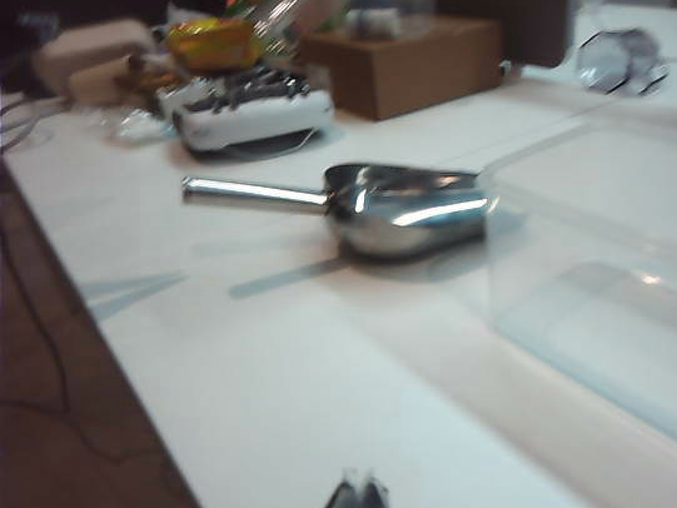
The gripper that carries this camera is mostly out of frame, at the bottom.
> Give the lateral move that would center the gripper on the box near (x=651, y=302). Give it in meters. Reply in plain English.
It comes to 0.160 metres right.
> Is the gripper's aim off the scoop near (x=401, y=208) by no more than 0.038 metres? (Y/N)
N.
> Along the approach direction, how far is the scoop near (x=401, y=208) past the fingertips? Give it in meters. Reply in plain English.
About 0.317 metres.
> Advance the TCP 0.6 metres along its approach direction: would it remain short of the box near (x=651, y=302)? (Y/N)
N.
